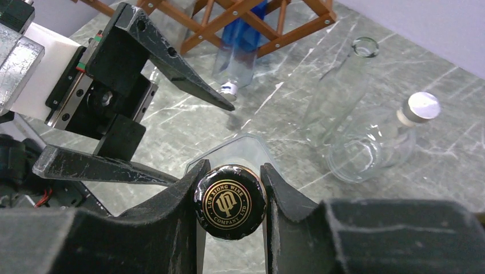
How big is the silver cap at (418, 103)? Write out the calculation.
Real span: about 3.3 cm
Endpoints: (413, 93), (427, 121)
Span in the image = sqrt((427 - 413)^2 + (121 - 93)^2) = 31 px
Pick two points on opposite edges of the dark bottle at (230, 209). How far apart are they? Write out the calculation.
Real span: about 3.1 cm
Endpoints: (230, 165), (230, 239)
Span in the image = 239 - 165 = 74 px
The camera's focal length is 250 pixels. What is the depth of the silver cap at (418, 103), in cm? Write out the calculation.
Distance = focal length * real span / span in the image = 250 * 3.3 / 31 = 26.6 cm
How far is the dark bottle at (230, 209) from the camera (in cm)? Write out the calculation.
Distance = focal length * real span / span in the image = 250 * 3.1 / 74 = 10.5 cm
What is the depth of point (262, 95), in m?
0.54
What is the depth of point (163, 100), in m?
0.55
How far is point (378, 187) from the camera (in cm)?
46.1
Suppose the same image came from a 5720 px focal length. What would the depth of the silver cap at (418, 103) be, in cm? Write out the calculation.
Distance = focal length * real span / span in the image = 5720 * 3.3 / 31 = 608.9 cm
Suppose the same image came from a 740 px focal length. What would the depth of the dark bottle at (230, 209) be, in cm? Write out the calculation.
Distance = focal length * real span / span in the image = 740 * 3.1 / 74 = 31.0 cm
